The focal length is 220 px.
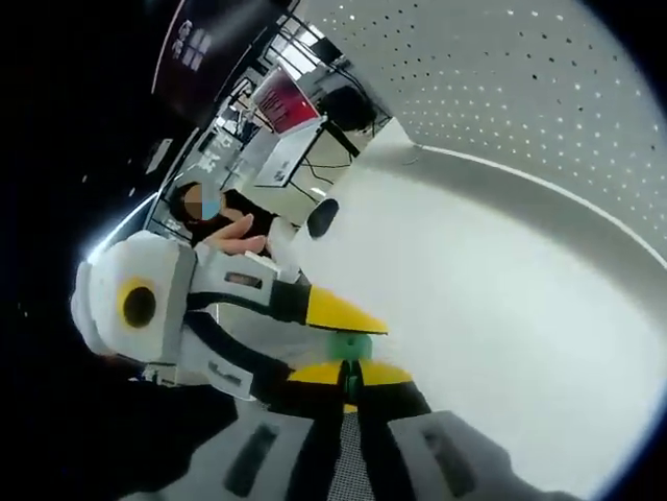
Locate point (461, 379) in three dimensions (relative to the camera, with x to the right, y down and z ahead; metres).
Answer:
(0.137, 0.148, 0.209)

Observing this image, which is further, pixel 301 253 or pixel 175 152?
pixel 175 152

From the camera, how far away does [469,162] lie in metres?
0.327

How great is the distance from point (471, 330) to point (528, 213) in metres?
0.184

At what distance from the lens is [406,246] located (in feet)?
1.140

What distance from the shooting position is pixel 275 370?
11.9 cm

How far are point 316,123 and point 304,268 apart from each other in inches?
17.53

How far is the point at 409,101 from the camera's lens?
0.986 ft

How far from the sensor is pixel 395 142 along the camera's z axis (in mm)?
489

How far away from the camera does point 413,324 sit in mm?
285

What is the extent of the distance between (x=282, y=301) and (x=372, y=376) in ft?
0.205

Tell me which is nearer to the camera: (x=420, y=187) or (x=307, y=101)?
(x=420, y=187)

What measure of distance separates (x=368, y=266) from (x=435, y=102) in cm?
30.0

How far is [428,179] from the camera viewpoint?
376 mm

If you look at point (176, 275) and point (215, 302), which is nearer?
point (176, 275)

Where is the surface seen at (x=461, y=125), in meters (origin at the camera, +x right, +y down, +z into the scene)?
(0.179, -0.205, 0.268)

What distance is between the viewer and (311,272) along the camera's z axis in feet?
1.566

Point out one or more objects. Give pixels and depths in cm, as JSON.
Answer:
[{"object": "plate", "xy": [352, 346], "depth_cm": 12.1}]
